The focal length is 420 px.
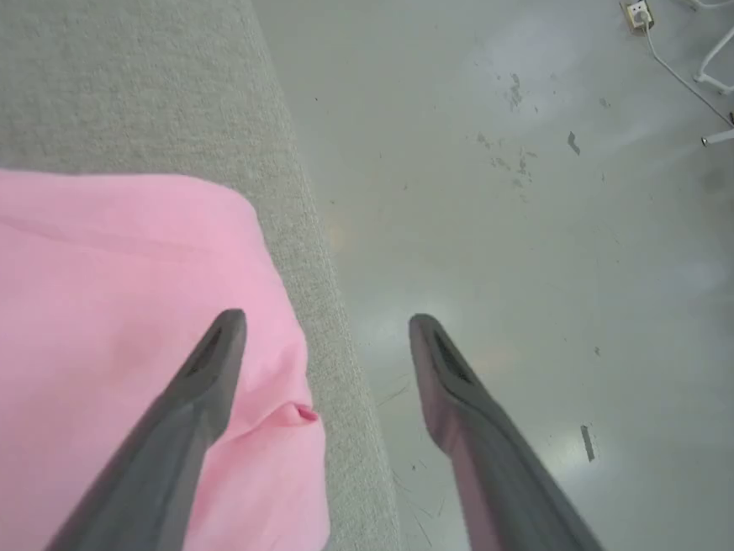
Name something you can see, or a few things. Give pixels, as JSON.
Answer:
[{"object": "floor", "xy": [530, 194]}]

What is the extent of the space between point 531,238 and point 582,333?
0.223 metres

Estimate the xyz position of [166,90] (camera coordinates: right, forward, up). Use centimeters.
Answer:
(-9.0, 17.8, 8.4)

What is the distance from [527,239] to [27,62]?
88.1cm

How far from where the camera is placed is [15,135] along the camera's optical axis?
135 mm

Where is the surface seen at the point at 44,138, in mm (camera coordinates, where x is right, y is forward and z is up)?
(-120, 141, 52)

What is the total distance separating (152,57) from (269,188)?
7.9 centimetres

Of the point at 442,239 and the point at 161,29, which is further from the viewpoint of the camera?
the point at 442,239

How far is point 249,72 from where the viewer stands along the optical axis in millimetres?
217

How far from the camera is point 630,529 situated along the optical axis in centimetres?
89.1

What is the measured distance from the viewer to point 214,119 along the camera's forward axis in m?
0.193

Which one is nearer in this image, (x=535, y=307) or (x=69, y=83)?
(x=69, y=83)

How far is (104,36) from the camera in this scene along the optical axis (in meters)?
0.166

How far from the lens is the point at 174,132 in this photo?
6.90 inches

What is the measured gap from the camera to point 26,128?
0.138 meters

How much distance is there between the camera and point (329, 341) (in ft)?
0.738

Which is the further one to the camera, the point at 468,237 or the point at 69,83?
the point at 468,237

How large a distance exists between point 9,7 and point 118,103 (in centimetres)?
5.3
